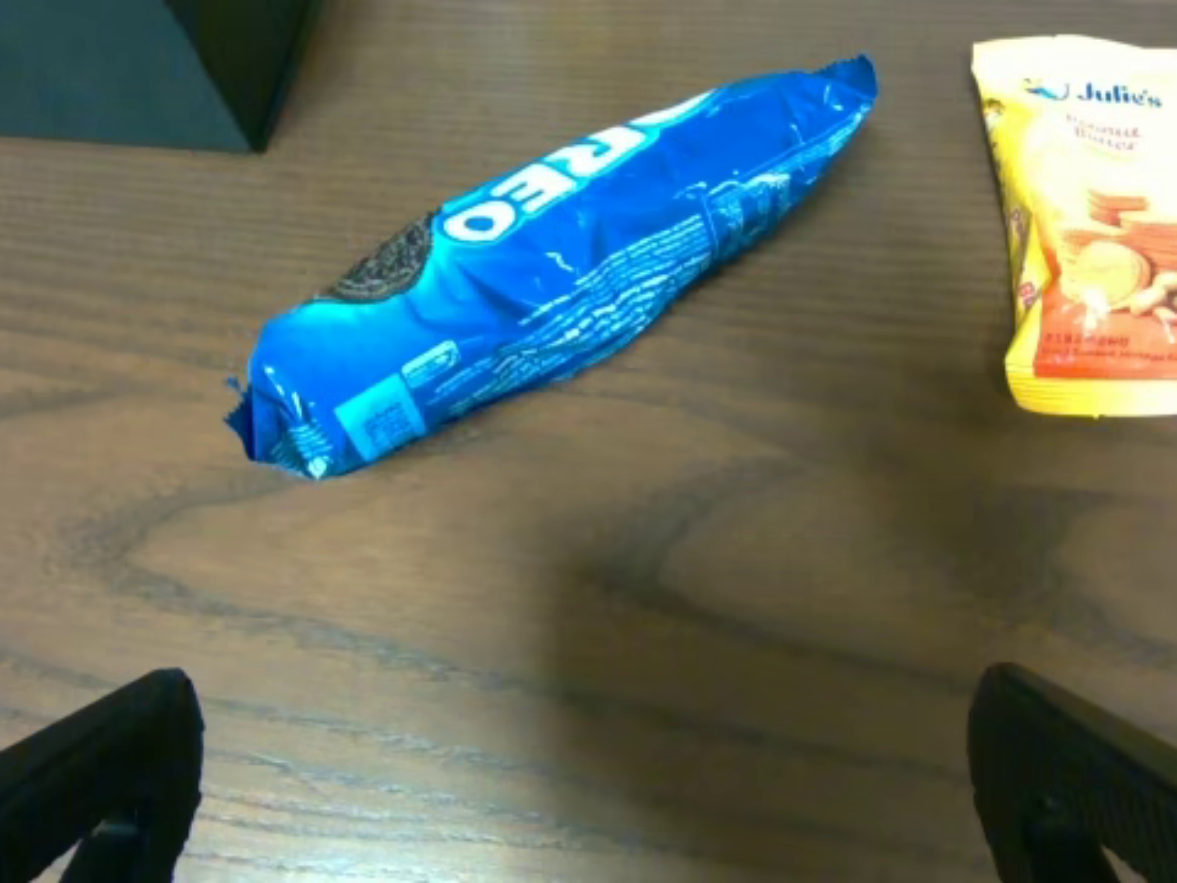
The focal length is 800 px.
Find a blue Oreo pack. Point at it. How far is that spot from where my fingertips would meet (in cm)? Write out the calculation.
Where the fingertips would meet: pixel (572, 730), depth ≈ 9.5 cm
Blue Oreo pack: pixel (508, 293), depth ≈ 19.2 cm
Ahead = object depth − fingertip depth = 19.2 − 9.5 = 9.7 cm
Right of the fingertips ≈ -1.5 cm
Down from the fingertips ≈ -7.0 cm
Total distance = √(ahead² + right² + down²) = √(9.7² + (-1.5)² + (-7.0)²) = 12.1 cm
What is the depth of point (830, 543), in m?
0.199
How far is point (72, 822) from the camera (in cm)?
7.6
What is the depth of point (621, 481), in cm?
20.9
